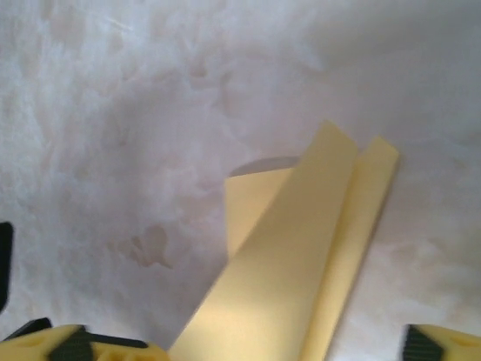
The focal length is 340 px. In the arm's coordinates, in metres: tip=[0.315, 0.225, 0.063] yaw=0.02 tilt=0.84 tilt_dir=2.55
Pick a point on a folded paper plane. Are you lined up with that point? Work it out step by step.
Folded paper plane: pixel (290, 278)
Spot straight below the gripper: (338, 303)
Error right in the image ≈ -0.009 m
Error up in the image ≈ 0.012 m
Image right, in the arm's axes = (cos(yaw), sin(yaw)) = (cos(0.02), sin(0.02)) = (1.000, 0.020)
Image up, in the arm's axes = (-sin(yaw), cos(yaw)) = (-0.020, 1.000)
Move = error right * image right + error up * image up = -0.009 * (1.000, 0.020) + 0.012 * (-0.020, 1.000) = (-0.009, 0.012) m
Target = tip + move = (0.315, 0.225) + (-0.009, 0.012) = (0.306, 0.237) m
Length of the move = sqrt((-0.009)^2 + 0.012^2) = 0.015 m
Lined up (within 0.02 m)? 0.015 < 0.02, so yes
